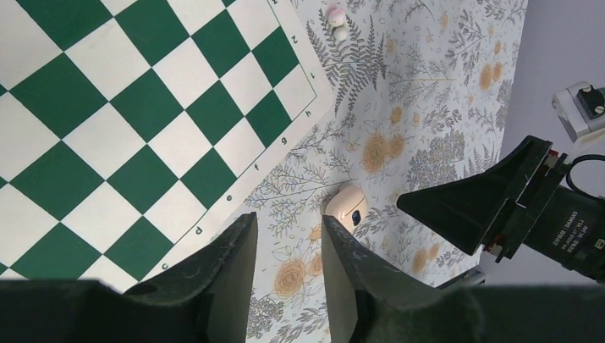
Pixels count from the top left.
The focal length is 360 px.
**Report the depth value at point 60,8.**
20.6 centimetres

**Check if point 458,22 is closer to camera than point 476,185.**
No

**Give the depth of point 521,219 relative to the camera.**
28.0 centimetres

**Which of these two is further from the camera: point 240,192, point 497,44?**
Point 497,44

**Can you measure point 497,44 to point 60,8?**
59.3 centimetres

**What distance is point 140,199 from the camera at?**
25.8 centimetres

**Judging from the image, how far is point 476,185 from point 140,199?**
26.0 centimetres

